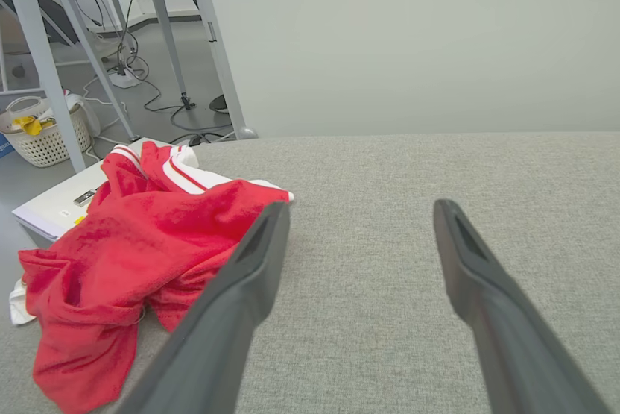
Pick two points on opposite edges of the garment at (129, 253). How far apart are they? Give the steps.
Actual size ≈ 17.1 cm
Opposite edges: (33, 365), (201, 171)
Size in the image = √((201 − 33)² + (365 − 171)²) = 257 px
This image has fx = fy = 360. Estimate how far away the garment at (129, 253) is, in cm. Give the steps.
Distance = focal length × actual size ÷ size in the image = 360 × 17.1 ÷ 257 = 24.0 cm
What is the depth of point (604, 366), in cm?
19.7
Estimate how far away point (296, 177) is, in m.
0.364
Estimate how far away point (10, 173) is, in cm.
109.3
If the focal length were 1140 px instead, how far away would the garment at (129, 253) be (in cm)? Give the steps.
Distance = focal length × actual size ÷ size in the image = 1140 × 17.1 ÷ 257 = 75.9 cm
